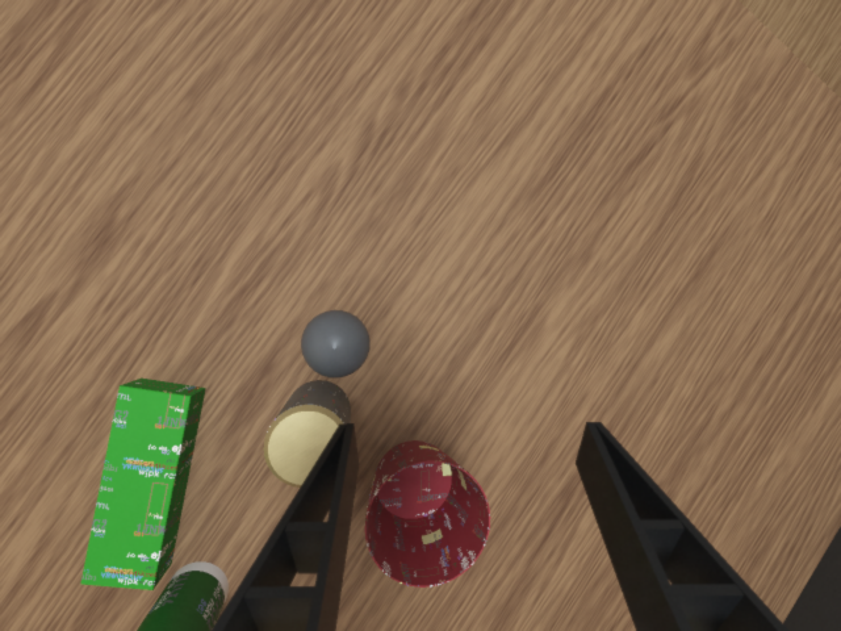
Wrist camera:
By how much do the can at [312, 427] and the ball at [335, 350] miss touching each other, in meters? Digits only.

0.010

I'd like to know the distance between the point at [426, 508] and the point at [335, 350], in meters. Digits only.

0.214

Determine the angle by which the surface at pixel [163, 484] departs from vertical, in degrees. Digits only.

90

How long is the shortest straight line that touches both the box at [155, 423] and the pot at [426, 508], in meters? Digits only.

0.179

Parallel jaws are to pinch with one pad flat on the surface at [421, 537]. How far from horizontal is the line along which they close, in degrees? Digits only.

8

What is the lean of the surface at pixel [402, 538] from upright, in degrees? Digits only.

8

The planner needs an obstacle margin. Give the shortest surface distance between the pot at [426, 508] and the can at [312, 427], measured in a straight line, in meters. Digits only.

0.040

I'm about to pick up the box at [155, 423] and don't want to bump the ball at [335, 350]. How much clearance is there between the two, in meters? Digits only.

0.106

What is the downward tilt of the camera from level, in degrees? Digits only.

81

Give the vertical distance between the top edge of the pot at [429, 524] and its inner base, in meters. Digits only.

0.095

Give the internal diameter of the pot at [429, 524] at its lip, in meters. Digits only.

0.108

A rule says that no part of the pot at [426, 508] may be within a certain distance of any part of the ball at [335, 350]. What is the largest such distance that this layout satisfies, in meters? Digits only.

0.091

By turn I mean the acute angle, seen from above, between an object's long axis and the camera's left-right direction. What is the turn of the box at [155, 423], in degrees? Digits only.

79

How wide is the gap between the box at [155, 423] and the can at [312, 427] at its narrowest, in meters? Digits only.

0.082

